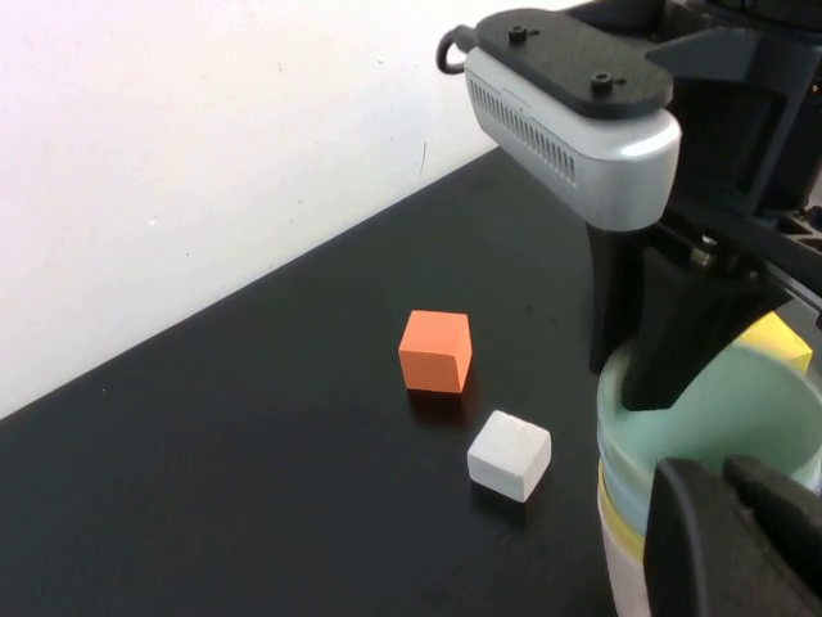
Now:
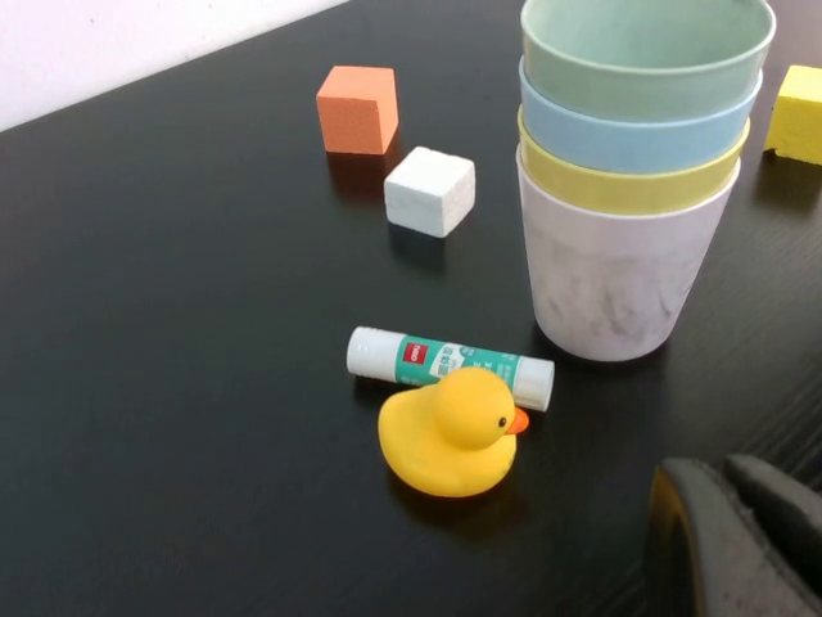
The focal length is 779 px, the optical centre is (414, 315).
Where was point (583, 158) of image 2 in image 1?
hidden
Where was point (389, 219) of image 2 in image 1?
[471, 478]
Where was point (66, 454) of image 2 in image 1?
out of view
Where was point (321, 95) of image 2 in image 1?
[403, 349]
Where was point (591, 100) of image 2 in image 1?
hidden
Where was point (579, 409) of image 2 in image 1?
out of view
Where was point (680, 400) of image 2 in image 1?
out of view
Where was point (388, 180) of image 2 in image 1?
[471, 453]
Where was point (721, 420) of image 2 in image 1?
out of view
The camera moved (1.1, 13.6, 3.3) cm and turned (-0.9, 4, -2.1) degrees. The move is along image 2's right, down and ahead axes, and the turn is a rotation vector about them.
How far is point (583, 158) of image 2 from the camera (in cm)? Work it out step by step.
In image 1: hidden, so can't triangulate
Depth ≈ 24.3 cm
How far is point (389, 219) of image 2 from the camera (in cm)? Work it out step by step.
In image 1: (471, 478)
Lens distortion: small
Corrected for the turn = (471, 478) rotated by (0.9, -4, 2.1) degrees = (411, 466)
Parallax in y = 466 − 219 = 247 px
Pixels from centre = 466 − 315 = 151 px
Depth = (focal length × move down − pixels from centre × move ahead) ÷ parallax = (779 × 13.6 − 151 × 3.3) ÷ 247 = (10594.4 − 498.3) ÷ 247 = 10096.1 ÷ 247 = 40.9 cm
